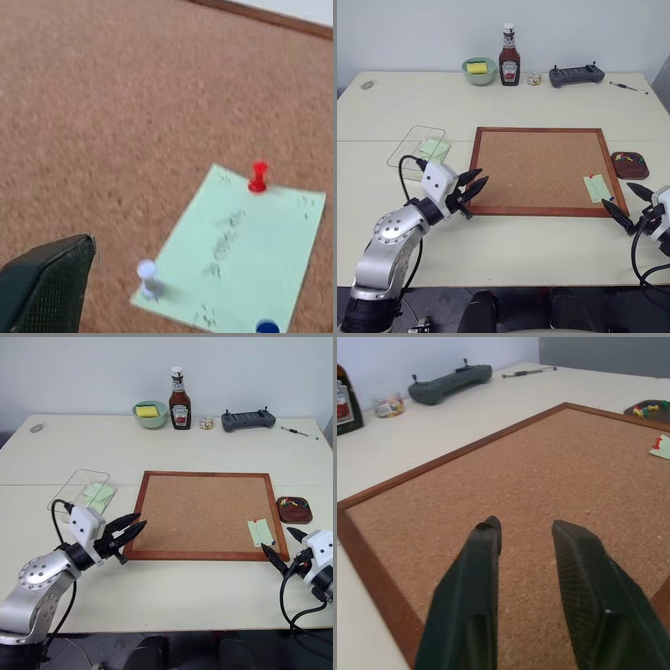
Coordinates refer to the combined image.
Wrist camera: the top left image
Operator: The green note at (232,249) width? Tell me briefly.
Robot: About 51 millimetres, judging by the image.
